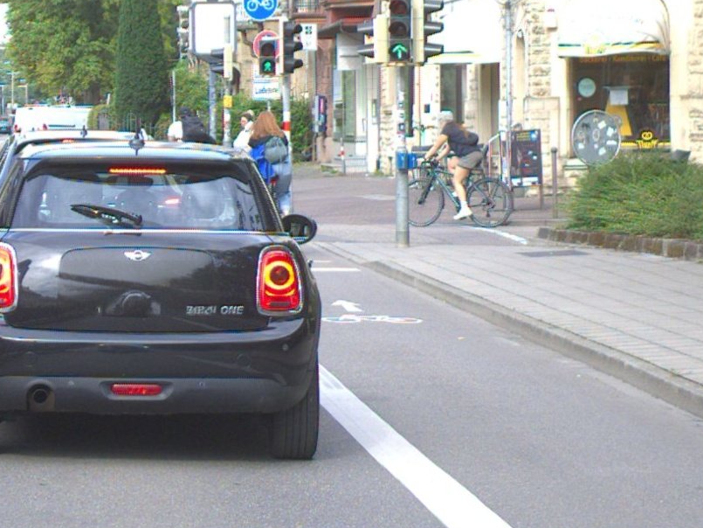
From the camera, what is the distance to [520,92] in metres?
55.2

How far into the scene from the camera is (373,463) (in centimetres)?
1384

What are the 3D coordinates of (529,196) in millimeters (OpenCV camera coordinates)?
(2776, -1043, 46814)

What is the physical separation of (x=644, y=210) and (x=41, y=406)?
67.7 feet

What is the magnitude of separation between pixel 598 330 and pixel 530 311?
2538mm

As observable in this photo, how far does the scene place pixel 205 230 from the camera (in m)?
13.0

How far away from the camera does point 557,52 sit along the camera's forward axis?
162 ft

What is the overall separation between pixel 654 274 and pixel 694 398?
10040 mm

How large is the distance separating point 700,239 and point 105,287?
17.4 m

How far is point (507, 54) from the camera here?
52.9 meters

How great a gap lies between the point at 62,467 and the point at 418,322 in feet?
33.7

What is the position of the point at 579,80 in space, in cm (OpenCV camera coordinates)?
(375, -299, 4939)

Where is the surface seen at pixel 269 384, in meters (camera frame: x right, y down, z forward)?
(-0.35, 0.51, 12.82)

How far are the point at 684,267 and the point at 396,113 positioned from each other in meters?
45.7

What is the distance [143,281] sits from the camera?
12.9m

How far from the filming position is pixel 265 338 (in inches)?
508

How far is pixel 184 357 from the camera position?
1277 centimetres

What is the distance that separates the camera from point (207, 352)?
500 inches
